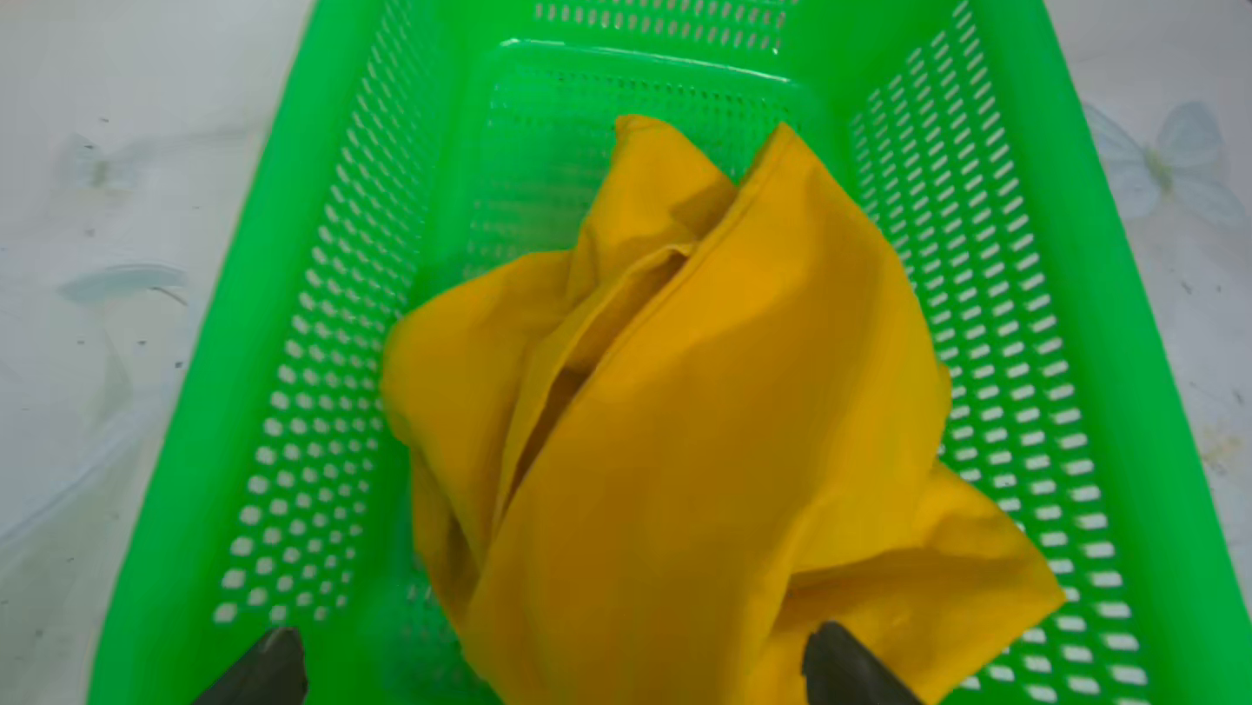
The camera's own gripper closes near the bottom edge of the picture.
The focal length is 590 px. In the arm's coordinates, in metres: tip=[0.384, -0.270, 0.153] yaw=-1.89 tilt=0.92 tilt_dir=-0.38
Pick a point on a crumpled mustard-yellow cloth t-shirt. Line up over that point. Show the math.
Crumpled mustard-yellow cloth t-shirt: at (692, 460)
Where the gripper would land: (532, 655)
Gap right in the image: about 0.045 m
Gap up in the image: about 0.046 m
Image right, in the arm's axes = (cos(yaw), sin(yaw)) = (cos(-1.89), sin(-1.89)) = (-0.314, -0.949)
Image up, in the arm's axes = (-sin(yaw), cos(yaw)) = (0.949, -0.314)
Move = gap right * image right + gap up * image up = 0.045 * (-0.314, -0.949) + 0.046 * (0.949, -0.314) = (0.030, -0.057) m
New position = tip + move = (0.384, -0.270) + (0.030, -0.057) = (0.414, -0.327) m
Distance to move = sqrt(0.030^2 + (-0.057)^2) = 0.064 m
Lined up to begin with (within 0.02 m)? 0.064 >= 0.02, so no
